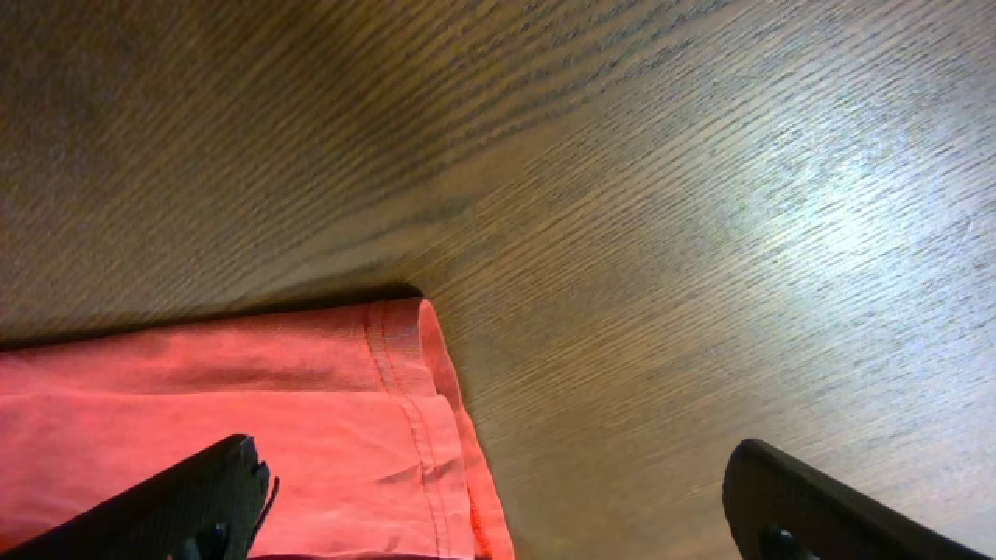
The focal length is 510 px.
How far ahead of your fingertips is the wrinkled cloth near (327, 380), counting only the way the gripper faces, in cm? approximately 8.9 cm
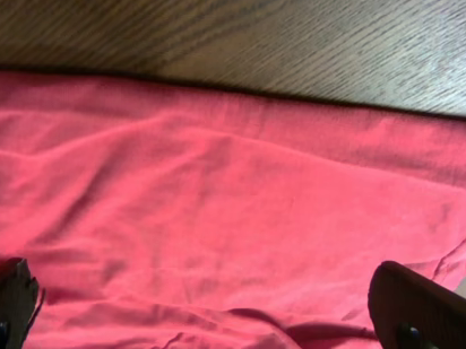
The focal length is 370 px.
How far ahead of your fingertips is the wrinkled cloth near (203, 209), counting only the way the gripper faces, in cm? approximately 9.1 cm
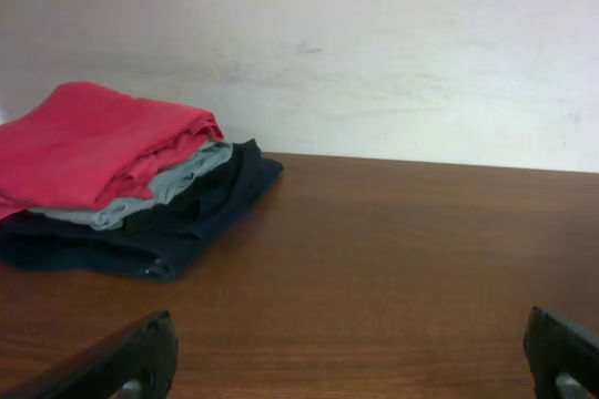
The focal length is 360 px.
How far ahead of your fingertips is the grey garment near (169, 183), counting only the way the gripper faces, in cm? approximately 29.2 cm
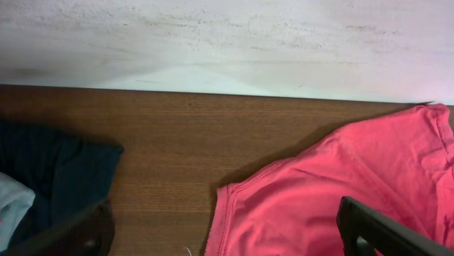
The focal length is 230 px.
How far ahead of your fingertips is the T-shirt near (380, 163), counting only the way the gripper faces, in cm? approximately 19.2 cm
